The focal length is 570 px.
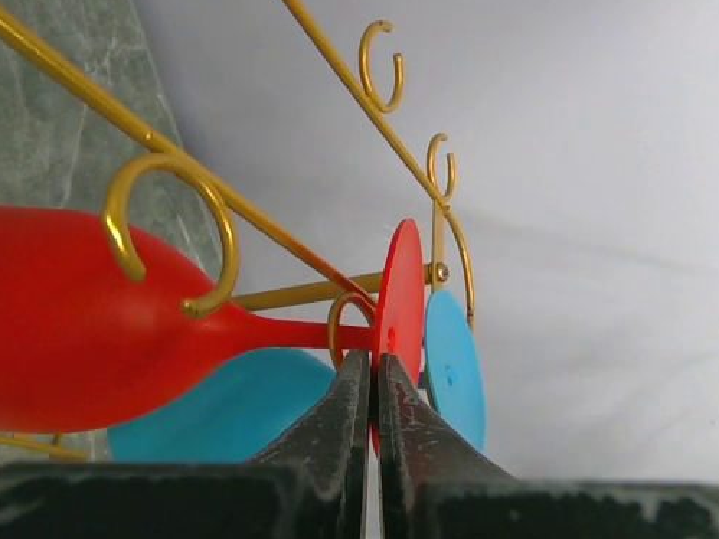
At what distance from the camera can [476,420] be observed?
9.87 inches

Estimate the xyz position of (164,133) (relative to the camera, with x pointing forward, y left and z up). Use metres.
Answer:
(0.603, 0.203, 0.142)

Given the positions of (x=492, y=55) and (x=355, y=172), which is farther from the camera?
(x=355, y=172)

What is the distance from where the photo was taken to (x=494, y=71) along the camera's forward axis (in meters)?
0.517

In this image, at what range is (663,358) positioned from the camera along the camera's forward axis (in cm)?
53.2

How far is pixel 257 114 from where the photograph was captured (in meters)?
0.621

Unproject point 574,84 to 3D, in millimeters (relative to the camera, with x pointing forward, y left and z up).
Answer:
(496, -190, 163)

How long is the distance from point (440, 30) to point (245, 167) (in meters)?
0.257

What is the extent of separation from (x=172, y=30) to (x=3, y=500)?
68.1 cm

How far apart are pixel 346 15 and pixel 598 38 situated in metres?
0.234

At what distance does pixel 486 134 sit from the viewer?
53.6 centimetres

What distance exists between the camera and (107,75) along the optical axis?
21.54 inches

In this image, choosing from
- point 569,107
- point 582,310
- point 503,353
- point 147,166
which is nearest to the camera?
point 147,166

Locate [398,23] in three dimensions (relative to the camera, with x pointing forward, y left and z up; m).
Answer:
(0.539, -0.037, 0.231)

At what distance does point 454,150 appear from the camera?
0.551 meters

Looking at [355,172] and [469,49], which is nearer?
[469,49]

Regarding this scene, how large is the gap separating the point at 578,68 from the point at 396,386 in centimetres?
46.2

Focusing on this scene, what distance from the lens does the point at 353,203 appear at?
607 millimetres

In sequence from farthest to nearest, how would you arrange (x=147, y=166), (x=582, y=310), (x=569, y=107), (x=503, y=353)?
(x=503, y=353)
(x=582, y=310)
(x=569, y=107)
(x=147, y=166)

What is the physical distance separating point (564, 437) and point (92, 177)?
532 millimetres

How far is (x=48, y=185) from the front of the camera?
46.7 cm

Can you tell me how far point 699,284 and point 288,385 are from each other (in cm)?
42.3
